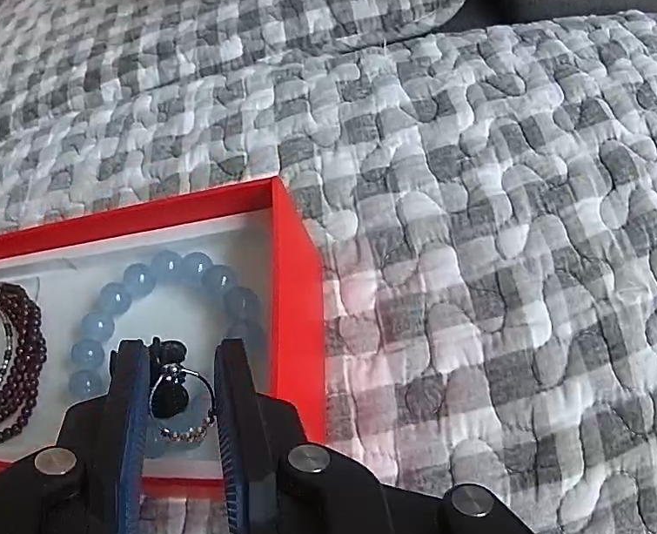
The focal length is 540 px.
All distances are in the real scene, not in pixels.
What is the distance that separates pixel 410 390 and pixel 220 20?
280 mm

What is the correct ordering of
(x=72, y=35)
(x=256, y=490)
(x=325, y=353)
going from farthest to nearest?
(x=72, y=35) → (x=325, y=353) → (x=256, y=490)

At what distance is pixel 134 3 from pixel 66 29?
7.4cm

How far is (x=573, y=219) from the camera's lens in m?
0.196

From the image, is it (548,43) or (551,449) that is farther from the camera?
(548,43)

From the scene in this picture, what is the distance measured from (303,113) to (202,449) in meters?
0.173

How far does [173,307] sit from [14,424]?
0.076 meters

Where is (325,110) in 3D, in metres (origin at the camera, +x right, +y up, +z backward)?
(0.000, 0.076, -0.255)

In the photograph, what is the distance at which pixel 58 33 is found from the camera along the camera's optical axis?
0.406 m

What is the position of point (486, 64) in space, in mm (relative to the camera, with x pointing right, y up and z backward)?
(83, 96, -245)

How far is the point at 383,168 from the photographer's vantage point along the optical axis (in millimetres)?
231

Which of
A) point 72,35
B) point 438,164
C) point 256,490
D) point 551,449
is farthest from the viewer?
point 72,35

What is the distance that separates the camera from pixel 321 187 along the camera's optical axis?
0.765 ft

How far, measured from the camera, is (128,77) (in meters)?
0.340

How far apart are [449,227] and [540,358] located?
0.206 ft

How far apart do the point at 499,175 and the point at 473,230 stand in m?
0.030

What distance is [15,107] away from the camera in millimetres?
369

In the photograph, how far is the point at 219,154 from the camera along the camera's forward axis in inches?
10.18

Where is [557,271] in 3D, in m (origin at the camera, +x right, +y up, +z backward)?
(0.088, -0.003, -0.191)

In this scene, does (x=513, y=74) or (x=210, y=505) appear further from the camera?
(x=513, y=74)

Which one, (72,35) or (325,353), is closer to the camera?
(325,353)

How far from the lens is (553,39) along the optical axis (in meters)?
0.244

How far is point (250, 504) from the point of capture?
7.5cm
